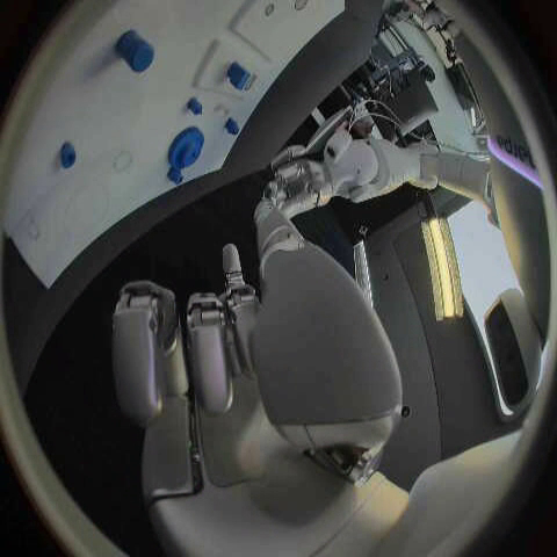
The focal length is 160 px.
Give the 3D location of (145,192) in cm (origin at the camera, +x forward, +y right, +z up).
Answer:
(17.5, -19.6, 10.5)

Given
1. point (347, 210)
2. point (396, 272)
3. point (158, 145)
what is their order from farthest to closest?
point (347, 210) → point (396, 272) → point (158, 145)

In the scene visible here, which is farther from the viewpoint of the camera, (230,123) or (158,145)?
(230,123)

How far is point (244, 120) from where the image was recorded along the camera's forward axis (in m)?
0.249

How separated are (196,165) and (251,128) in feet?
0.499

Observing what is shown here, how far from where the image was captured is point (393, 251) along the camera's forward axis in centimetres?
193.2

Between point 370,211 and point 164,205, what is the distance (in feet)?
10.067

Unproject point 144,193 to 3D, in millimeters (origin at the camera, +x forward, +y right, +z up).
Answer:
(174, -197, 103)

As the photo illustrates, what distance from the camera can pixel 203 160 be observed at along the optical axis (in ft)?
0.840

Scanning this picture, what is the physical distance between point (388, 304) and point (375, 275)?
1.771ft

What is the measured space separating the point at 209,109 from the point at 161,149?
80 millimetres

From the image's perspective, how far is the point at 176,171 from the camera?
197mm

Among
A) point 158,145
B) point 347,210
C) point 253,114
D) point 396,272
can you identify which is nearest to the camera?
point 158,145

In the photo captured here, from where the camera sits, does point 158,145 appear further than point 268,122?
No

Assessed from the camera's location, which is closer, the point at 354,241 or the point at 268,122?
the point at 268,122

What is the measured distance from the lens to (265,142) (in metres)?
0.435

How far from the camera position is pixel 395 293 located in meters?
1.583

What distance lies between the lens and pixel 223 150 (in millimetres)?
284

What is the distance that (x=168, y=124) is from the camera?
12.8 cm

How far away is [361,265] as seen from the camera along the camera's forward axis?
2.386 m

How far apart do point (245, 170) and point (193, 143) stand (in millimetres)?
371

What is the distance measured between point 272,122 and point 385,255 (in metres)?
2.414

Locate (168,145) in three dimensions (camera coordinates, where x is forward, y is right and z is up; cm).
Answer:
(15.4, -14.3, 14.4)
